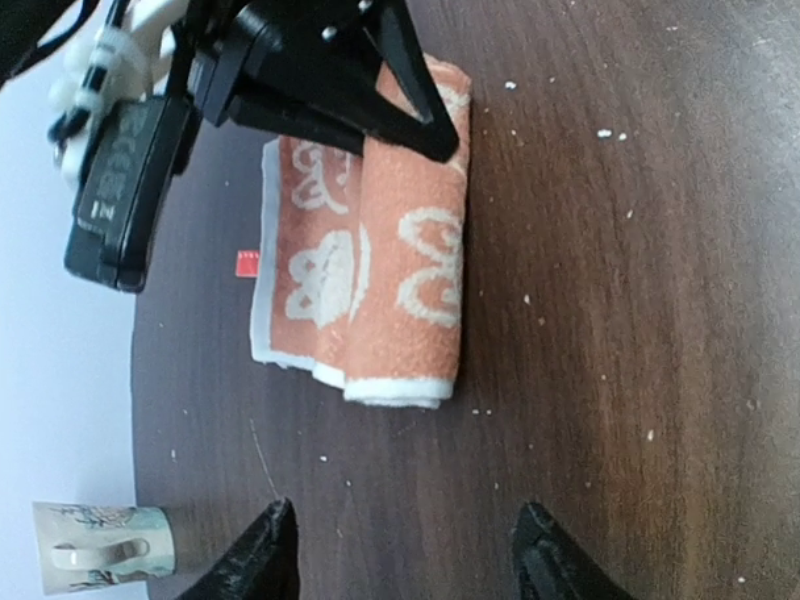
Does the gripper's pointing line pass within 0.62 inches of the towel at (357,294)? Answer in JSON.
=> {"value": false}
If the gripper moves right, does it get farther from the small red tag at (246,258)? Answer in JSON.
=> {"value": true}
Using the small red tag at (246,258) as the baseline, is the towel at (357,294) closer to the camera or farther from it? Answer in JSON.
=> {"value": "closer"}
